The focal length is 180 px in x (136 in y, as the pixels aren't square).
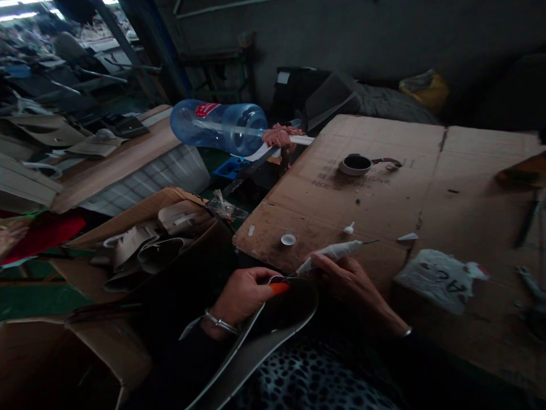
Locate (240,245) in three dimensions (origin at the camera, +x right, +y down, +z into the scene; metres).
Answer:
(-0.078, 0.127, 0.415)

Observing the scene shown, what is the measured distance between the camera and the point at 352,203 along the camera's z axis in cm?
45.9

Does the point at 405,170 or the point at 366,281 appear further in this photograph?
the point at 405,170

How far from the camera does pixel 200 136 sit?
30.49 inches

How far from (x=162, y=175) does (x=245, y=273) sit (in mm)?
943

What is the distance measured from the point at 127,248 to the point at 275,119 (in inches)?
66.73

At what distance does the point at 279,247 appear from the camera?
0.406 m

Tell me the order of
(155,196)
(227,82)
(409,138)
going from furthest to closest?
1. (227,82)
2. (155,196)
3. (409,138)

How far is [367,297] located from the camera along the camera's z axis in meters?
0.276

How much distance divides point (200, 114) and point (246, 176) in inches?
16.02

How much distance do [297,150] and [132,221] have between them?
98.1 cm

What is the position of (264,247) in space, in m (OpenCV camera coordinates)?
(-0.021, 0.129, 0.407)

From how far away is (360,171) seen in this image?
504 millimetres

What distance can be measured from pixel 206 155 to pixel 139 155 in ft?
3.043

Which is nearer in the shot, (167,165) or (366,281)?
(366,281)

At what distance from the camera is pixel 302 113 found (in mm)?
1041

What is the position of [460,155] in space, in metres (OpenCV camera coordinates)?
(0.494, -0.174, 0.536)

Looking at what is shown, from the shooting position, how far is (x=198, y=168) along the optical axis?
3.763 ft

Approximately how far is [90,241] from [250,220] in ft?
3.210

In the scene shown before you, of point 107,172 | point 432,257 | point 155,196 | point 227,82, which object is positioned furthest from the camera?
point 227,82

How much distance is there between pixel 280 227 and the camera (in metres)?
0.431

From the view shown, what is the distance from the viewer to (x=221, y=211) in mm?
474

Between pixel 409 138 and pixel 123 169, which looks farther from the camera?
pixel 123 169
